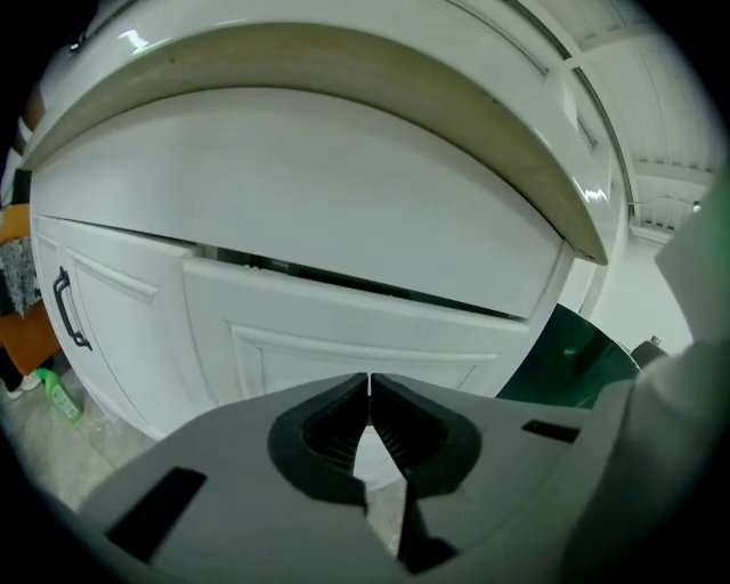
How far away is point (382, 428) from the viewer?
92 millimetres
